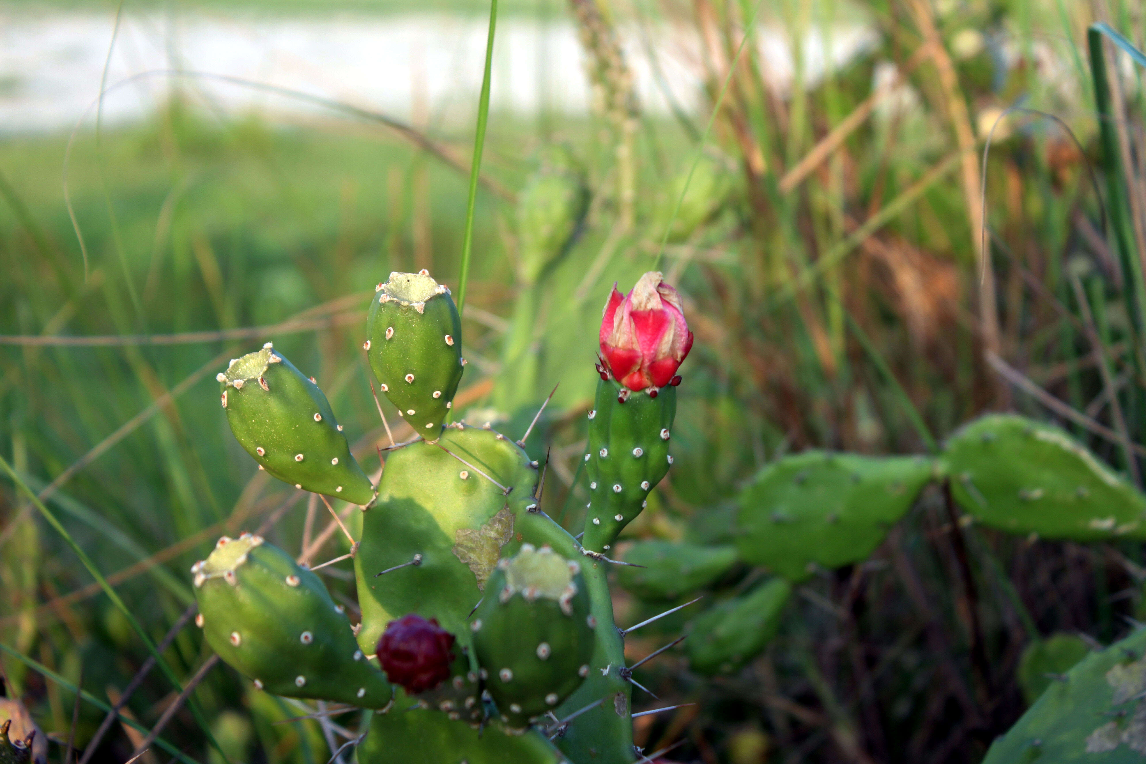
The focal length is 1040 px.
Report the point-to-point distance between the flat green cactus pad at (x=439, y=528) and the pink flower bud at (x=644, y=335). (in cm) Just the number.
8.8
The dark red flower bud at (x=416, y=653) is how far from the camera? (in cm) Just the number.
23.8
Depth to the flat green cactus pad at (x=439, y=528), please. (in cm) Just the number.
30.0
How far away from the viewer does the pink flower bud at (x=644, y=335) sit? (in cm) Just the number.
26.0
